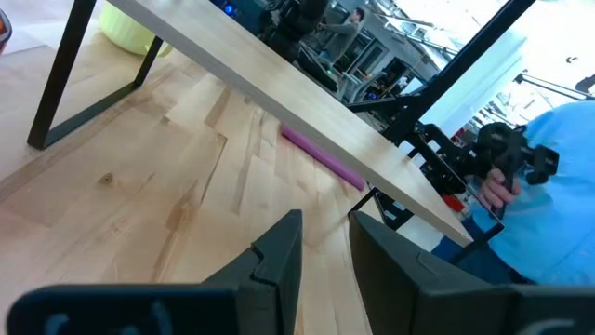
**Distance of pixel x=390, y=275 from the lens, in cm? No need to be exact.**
7 centimeters

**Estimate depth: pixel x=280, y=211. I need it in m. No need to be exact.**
0.42 meters

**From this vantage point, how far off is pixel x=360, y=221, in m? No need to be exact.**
0.10 meters

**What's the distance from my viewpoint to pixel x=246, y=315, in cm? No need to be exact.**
4 centimeters

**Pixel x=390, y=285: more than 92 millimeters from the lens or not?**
no

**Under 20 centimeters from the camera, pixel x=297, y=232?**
yes

